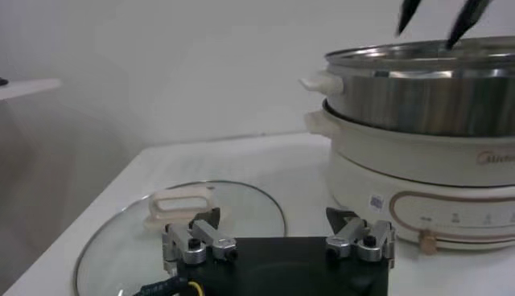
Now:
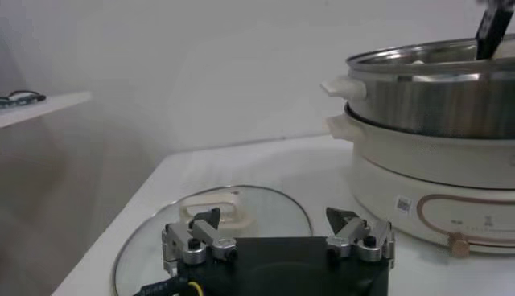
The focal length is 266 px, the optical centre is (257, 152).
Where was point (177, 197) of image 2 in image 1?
[150, 191]
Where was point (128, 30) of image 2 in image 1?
[103, 15]
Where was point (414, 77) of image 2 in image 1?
[391, 73]
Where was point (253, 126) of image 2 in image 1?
[232, 121]
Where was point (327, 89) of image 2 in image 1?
[305, 84]
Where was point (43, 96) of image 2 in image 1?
[6, 81]
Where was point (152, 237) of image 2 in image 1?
[121, 232]
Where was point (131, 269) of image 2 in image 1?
[95, 265]
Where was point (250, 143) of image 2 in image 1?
[229, 138]
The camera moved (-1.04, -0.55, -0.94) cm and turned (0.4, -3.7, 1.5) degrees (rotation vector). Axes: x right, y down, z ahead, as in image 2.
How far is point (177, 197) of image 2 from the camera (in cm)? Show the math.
In image 1: (150, 191)
Lens distortion: small
Without the rotation = (150, 191) rotated by (-0.4, 3.7, -1.5) degrees = (170, 194)
Shift in x = 170 - 177 = -7 px, too small to triangulate
Depth ≈ 53.2 cm
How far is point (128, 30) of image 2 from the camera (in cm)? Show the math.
In image 1: (103, 15)
Lens distortion: small
Without the rotation = (103, 15) rotated by (-0.4, 3.7, -1.5) degrees = (122, 26)
Shift in x = 122 - 128 = -6 px, too small to triangulate
Depth ≈ 64.8 cm
